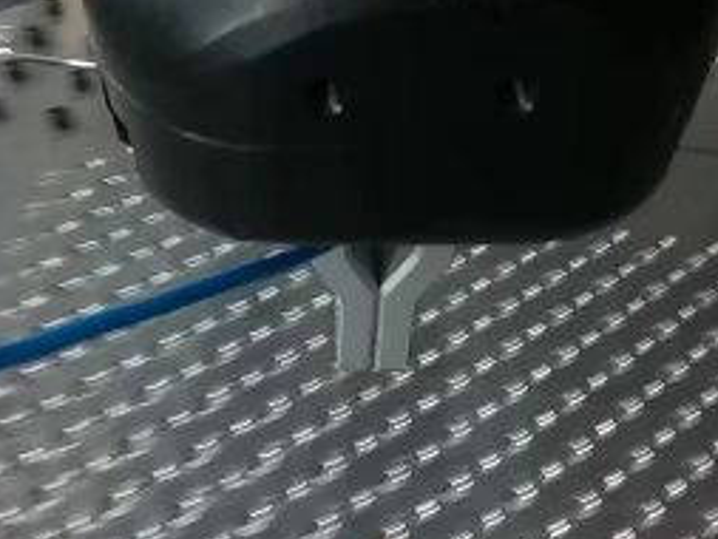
[request] In terms of distance from the camera, does the spot at pixel (481,432) exceed the spot at pixel (24,80)? True or false?
[reply] false
[request] So how far away from us is the spot at pixel (293,339) in this picture?
[reply] Depth: 0.300 m.
[request] What's the distance from my viewpoint to the spot at pixel (361,426)?
[reply] Somewhere near 0.277 m.
[request] Depth check: is the spot at pixel (708,373) in front of the spot at pixel (685,185) from the camera's point of view? True or false?
[reply] true
[request] In this image, is the spot at pixel (708,347) over 0.1 m away from the camera? True or false?
[reply] true
[request] How far are the spot at pixel (708,373) and the spot at pixel (685,185) from each other?
[reply] Estimated: 0.111 m.
[request] Next, the distance between the spot at pixel (293,339) and the spot at pixel (24,80).
[reply] Straight line: 0.190 m.
